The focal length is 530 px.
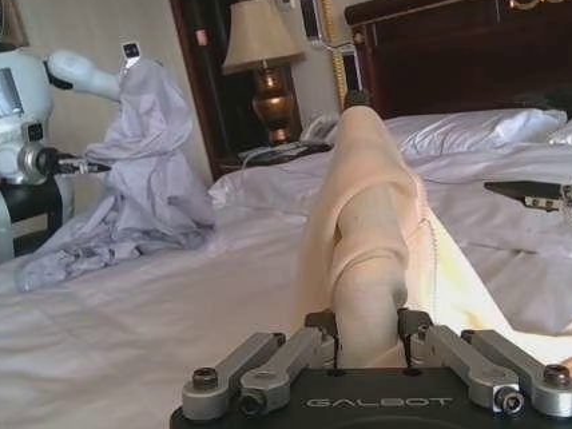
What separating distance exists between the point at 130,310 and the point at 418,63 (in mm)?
1683

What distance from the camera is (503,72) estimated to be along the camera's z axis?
190.2 cm

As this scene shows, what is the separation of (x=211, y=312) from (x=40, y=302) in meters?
0.455

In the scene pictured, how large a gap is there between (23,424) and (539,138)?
1617 mm

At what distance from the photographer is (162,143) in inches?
48.21

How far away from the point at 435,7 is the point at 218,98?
2145mm

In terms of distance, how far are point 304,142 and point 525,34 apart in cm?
111.5

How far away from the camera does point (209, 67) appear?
3.811 metres

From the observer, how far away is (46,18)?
10.849ft

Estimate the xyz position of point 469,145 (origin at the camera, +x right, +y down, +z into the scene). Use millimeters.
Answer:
(602, -228, 1671)

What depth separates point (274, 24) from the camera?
102.13 inches

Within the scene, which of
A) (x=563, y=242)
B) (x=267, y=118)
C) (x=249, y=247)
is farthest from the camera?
(x=267, y=118)

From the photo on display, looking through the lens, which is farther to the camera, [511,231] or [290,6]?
[290,6]

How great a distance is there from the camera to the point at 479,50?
76.79 inches

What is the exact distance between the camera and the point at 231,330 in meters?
0.812

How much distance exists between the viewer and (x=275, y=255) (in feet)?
3.649

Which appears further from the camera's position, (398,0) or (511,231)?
(398,0)

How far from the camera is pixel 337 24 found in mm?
2546

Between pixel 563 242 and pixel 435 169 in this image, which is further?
pixel 435 169

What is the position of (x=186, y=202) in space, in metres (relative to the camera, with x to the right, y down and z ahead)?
(-0.235, -0.029, 1.287)

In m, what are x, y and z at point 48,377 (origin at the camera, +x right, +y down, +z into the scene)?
(-0.340, 0.235, 0.796)

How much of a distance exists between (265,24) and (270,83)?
0.967 feet

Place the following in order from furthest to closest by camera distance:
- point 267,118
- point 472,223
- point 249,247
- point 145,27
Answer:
point 145,27
point 267,118
point 249,247
point 472,223
